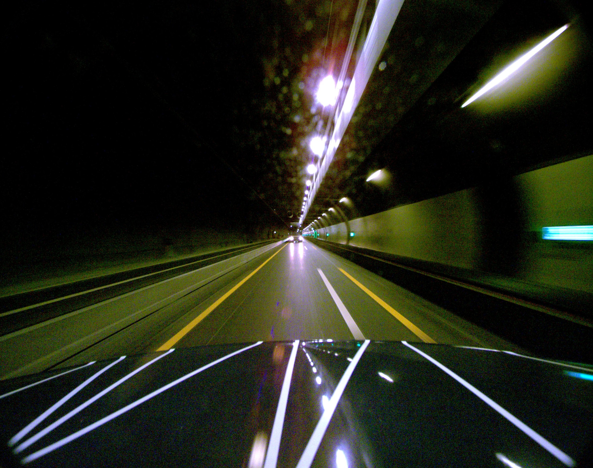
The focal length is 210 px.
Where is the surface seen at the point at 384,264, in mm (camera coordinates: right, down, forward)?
(4371, 1434, 10434)

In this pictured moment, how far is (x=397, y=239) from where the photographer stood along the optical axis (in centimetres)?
1354

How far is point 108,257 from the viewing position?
11.3 m

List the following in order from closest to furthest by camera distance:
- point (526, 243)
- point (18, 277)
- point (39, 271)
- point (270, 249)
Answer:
1. point (526, 243)
2. point (18, 277)
3. point (39, 271)
4. point (270, 249)

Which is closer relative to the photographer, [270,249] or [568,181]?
[568,181]

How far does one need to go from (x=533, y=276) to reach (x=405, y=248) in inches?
270

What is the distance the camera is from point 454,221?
335 inches

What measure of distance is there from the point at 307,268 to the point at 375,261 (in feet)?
14.2

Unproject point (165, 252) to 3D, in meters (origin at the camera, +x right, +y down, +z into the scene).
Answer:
(-10.13, 1.26, 15.94)

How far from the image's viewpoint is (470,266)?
762 centimetres

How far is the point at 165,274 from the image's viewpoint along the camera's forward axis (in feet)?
31.5

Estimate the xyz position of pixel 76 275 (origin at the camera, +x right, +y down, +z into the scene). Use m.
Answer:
(-9.99, 1.76, 9.41)

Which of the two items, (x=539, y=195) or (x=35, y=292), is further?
(x=35, y=292)

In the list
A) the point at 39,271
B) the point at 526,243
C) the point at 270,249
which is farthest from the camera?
the point at 270,249

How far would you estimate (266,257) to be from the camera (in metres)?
15.5

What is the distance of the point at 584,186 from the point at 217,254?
20.7 meters

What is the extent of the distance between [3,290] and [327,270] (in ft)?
37.6

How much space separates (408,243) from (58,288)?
1598 cm

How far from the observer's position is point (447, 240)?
29.4ft

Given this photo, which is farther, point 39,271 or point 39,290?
point 39,271

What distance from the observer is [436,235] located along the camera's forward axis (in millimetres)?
9691

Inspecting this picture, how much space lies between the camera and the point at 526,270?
228 inches

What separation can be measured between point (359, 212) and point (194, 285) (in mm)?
16978
